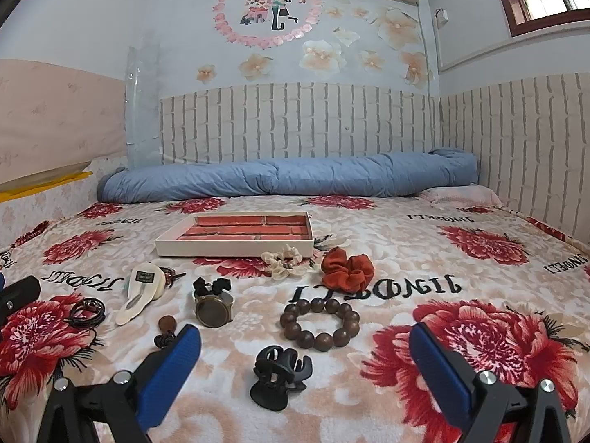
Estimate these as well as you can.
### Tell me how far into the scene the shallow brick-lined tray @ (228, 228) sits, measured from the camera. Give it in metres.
about 0.652m

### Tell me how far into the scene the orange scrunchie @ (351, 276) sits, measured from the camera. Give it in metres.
about 0.356m

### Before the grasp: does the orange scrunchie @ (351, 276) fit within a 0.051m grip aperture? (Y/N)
N

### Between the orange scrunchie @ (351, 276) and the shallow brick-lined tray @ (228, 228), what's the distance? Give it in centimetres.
about 41.0cm

